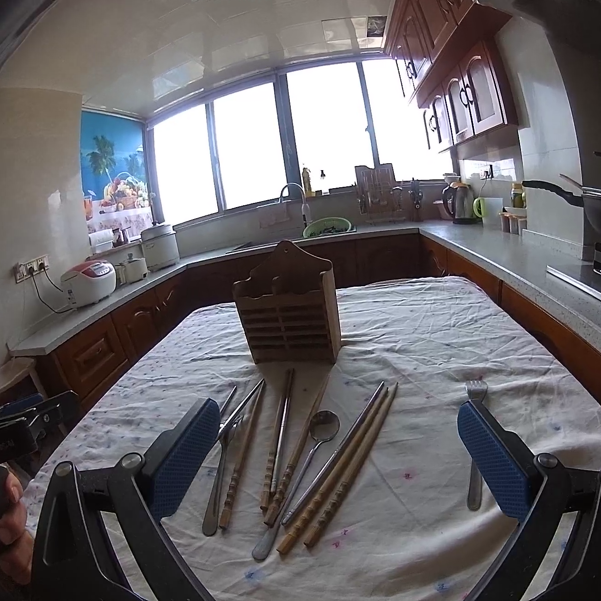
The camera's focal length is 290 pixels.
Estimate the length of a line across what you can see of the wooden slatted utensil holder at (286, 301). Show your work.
Real span ≈ 18.9 cm
Opposite edges: (278, 243), (292, 360)
Apparent span = √((292 - 278)² + (360 - 243)²) = 118 px
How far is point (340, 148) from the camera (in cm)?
195.2
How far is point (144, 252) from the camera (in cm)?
157.7
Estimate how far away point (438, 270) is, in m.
1.192
